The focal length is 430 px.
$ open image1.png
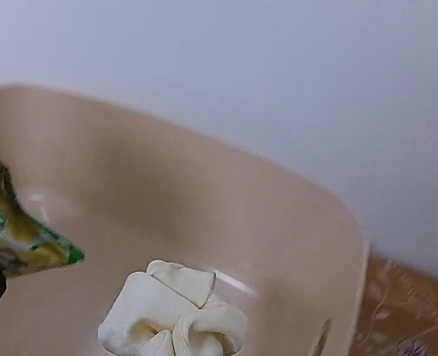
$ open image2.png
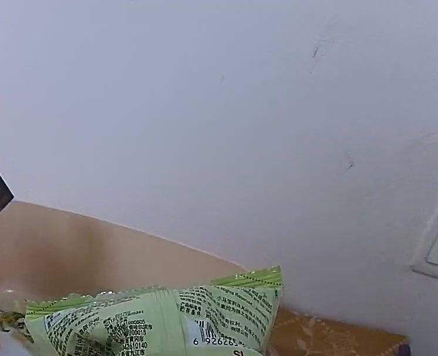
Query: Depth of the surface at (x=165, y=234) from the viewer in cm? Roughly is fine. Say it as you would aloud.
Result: Forty-one centimetres
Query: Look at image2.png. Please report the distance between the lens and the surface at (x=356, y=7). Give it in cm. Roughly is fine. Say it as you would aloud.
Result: Twenty-nine centimetres
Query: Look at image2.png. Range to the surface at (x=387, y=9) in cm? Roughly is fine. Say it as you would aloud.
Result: Twenty-eight centimetres
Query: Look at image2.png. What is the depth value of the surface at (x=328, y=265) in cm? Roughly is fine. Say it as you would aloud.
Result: Forty centimetres
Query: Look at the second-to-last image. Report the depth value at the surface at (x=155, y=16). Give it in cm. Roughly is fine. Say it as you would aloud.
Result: Twenty-eight centimetres
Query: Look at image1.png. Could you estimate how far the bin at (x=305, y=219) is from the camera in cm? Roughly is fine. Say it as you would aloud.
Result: Twenty-three centimetres
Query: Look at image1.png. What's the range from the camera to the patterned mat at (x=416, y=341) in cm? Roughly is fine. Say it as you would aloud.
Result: Twenty-nine centimetres
